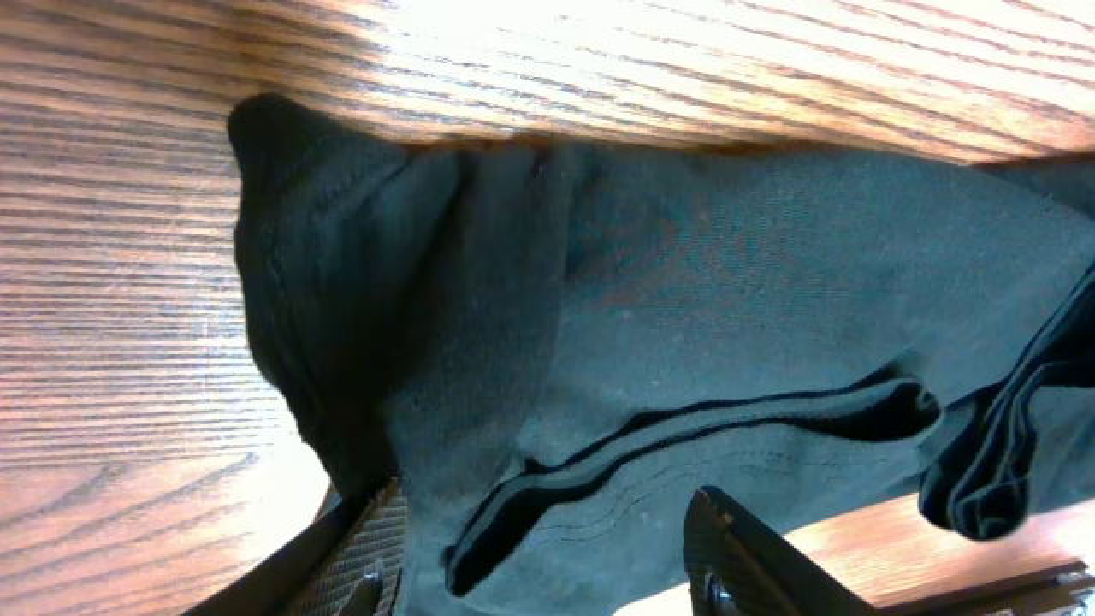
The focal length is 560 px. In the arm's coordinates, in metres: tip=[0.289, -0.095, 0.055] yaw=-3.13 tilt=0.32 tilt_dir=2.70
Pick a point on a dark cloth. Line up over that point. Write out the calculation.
Dark cloth: at (591, 327)
Where the gripper would land: (501, 376)
Error right in the picture ≈ 0.024 m
Error up in the picture ≈ 0.002 m
Picture right, in the arm's axes = (cos(yaw), sin(yaw)) = (cos(-3.13), sin(-3.13)) = (-1.000, -0.012)
Picture up, in the arm's axes = (-sin(yaw), cos(yaw)) = (0.012, -1.000)
Move = error right × picture right + error up × picture up = 0.024 × (-1.000, -0.012) + 0.002 × (0.012, -1.000) = (-0.024, -0.002) m
Goal = tip + move = (0.289, -0.095) + (-0.024, -0.002) = (0.265, -0.097) m
Distance to move = √((-0.024)² + (-0.002)²) = 0.024 m
Already lined up (within 0.02 m)? 0.024 ≥ 0.02, so no
